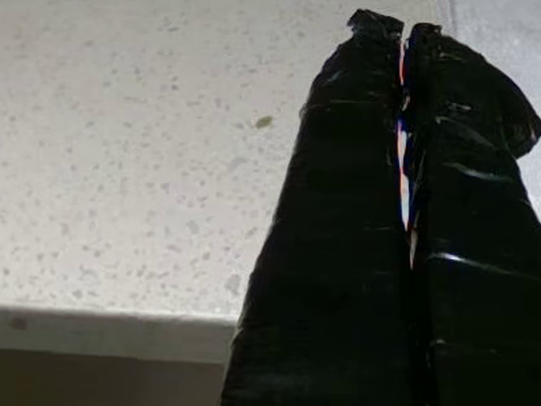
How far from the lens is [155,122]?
0.406 meters

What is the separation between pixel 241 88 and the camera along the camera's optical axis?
416 millimetres

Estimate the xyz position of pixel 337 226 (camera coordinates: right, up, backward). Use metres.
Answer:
(0.008, -0.002, -0.098)

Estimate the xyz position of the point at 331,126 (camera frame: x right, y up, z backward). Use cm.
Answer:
(0.8, 1.0, -11.4)

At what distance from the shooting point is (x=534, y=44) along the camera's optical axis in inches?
16.57

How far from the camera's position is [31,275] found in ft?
1.201

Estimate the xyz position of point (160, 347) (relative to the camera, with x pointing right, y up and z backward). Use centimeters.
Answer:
(-4.5, -5.9, -37.0)

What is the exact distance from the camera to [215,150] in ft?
1.295

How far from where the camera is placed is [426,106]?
4.54 inches

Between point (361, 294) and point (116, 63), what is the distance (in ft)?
1.179

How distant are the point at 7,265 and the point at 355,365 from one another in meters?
0.310

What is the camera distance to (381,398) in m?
0.079

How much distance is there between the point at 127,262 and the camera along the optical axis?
36.5 centimetres

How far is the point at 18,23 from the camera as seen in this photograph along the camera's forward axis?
450 millimetres

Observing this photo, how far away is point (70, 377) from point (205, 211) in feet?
0.518
